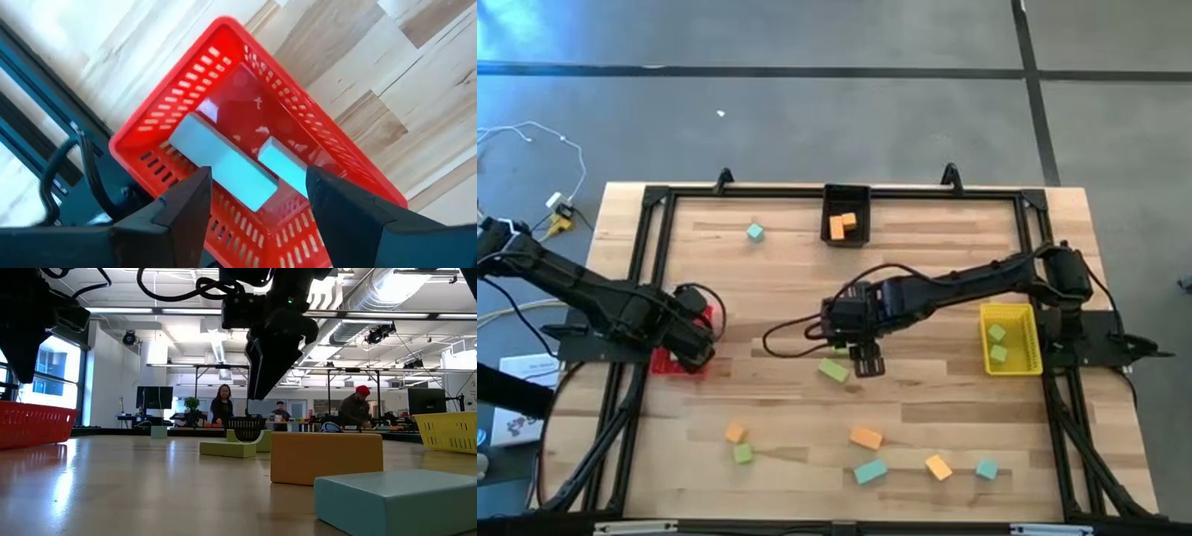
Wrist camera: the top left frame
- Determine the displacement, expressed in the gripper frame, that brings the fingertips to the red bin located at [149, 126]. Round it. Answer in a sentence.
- The TCP reaches the red bin located at [149, 126] after a tool-frame translation of 7 cm left, 0 cm up and 6 cm forward.
